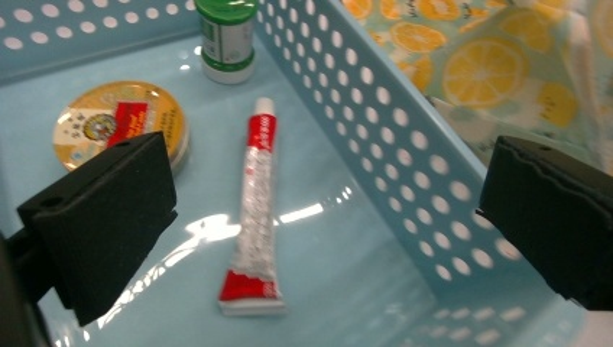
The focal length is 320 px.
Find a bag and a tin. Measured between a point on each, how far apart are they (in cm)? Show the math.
Bag: pixel (492, 65), depth: about 20.7 cm
Tin: pixel (119, 120), depth: about 18.1 cm
Difference in the image plane: about 23.6 cm
Depth difference = 20.7 - 18.1 = 2.6 cm
Distance = sqrt(difference in the image plane^2 + depth difference^2) = sqrt(23.6^2 + 2.6^2) = 23.7 cm
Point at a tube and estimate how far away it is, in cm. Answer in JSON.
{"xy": [256, 210], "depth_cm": 17.0}
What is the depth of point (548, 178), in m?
0.065
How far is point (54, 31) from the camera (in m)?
0.209
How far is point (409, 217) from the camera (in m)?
0.177
